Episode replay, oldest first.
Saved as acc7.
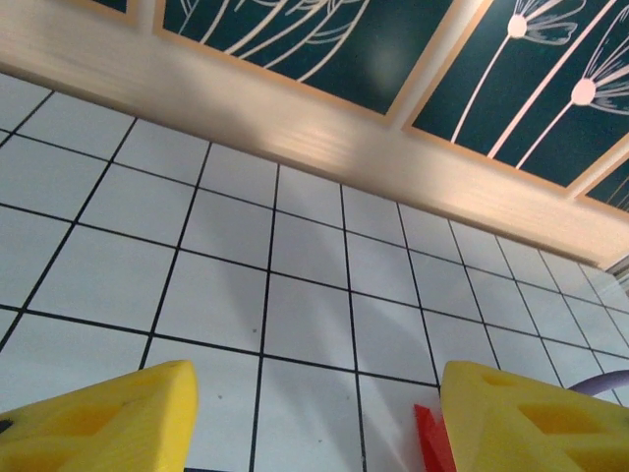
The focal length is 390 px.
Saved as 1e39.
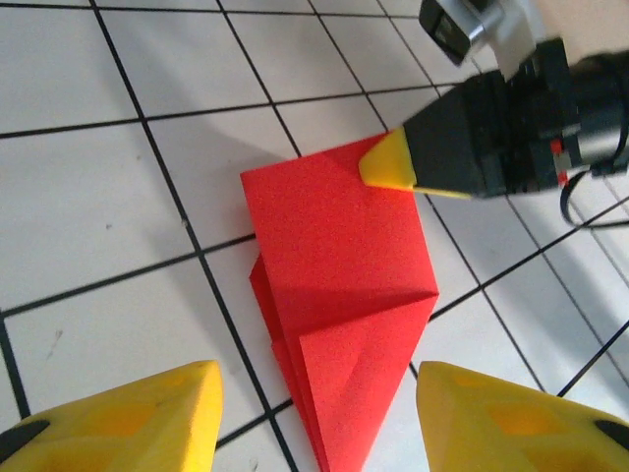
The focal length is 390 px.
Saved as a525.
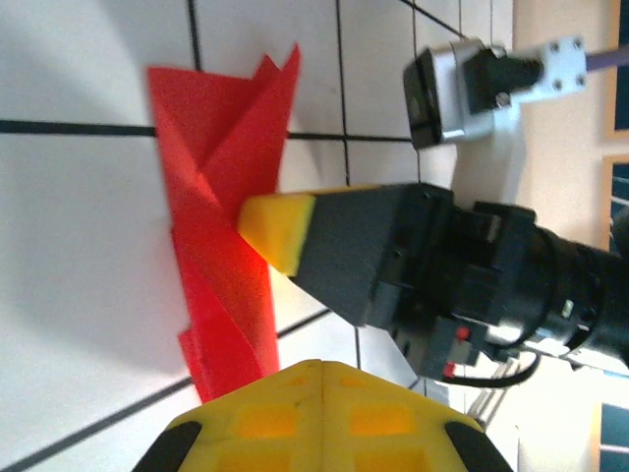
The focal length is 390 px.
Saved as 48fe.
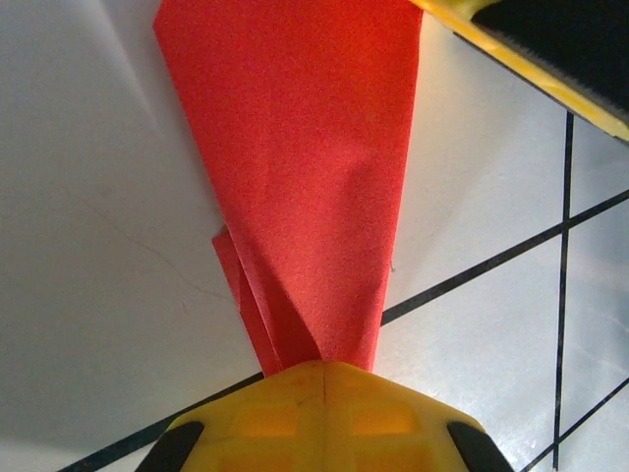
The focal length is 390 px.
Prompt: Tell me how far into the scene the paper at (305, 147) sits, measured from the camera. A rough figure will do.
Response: 3 inches

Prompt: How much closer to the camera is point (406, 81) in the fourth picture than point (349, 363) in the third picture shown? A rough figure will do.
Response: 7 inches

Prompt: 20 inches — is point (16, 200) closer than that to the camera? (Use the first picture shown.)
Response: Yes

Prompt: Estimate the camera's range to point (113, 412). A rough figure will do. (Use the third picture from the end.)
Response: 3 inches

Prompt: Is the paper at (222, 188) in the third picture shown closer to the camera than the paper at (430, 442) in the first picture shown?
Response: Yes

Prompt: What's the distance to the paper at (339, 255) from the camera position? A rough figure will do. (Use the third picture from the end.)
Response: 9 inches

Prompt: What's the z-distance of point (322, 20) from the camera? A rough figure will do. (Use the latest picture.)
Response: 3 inches

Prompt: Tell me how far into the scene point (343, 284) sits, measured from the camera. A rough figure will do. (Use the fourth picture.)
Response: 3 inches

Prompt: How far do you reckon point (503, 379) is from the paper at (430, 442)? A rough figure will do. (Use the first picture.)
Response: 14 inches

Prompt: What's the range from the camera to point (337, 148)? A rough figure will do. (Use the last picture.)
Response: 3 inches

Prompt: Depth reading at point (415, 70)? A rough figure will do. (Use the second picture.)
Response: 16 inches

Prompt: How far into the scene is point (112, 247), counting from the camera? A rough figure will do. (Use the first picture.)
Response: 15 inches

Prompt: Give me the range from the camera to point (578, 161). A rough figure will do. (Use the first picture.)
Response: 24 inches

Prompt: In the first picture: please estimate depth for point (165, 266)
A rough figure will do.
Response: 15 inches

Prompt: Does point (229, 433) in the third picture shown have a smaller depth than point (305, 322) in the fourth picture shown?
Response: Yes

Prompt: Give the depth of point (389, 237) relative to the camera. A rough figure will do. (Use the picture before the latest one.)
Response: 6 inches

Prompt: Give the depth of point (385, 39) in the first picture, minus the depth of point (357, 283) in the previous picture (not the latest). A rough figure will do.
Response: 13 inches

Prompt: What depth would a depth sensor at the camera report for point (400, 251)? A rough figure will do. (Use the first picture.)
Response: 21 inches

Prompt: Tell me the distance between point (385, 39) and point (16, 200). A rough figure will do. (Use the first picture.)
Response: 17 inches

